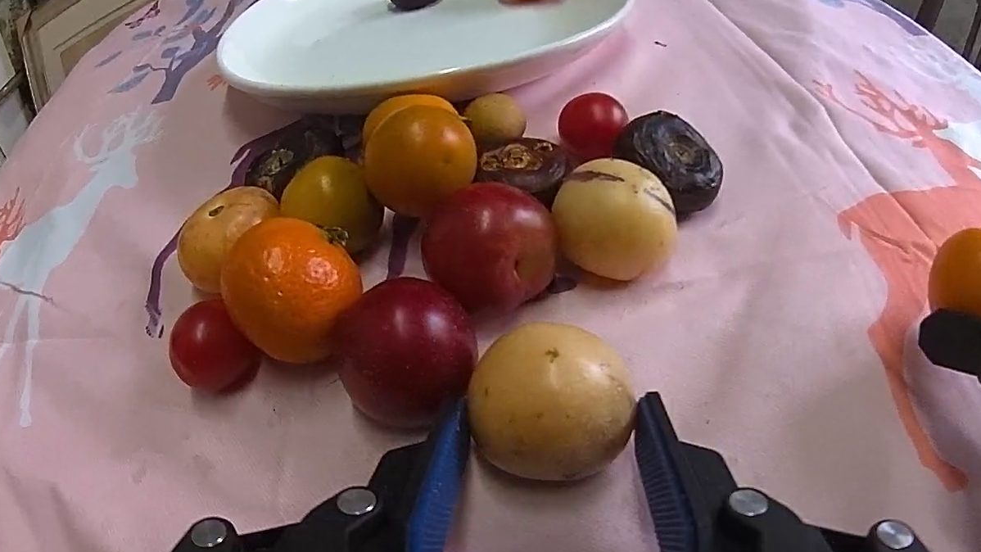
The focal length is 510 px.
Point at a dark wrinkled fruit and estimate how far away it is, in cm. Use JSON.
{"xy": [664, 144], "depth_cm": 17.7}
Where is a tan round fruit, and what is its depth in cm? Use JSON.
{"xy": [550, 395], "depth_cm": 10.3}
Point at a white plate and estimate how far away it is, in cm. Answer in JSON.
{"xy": [323, 44], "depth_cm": 27.4}
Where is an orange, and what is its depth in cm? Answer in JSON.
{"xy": [287, 281], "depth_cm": 11.8}
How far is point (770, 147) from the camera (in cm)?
21.3
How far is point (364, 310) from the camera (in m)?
0.119
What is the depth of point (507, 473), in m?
0.125
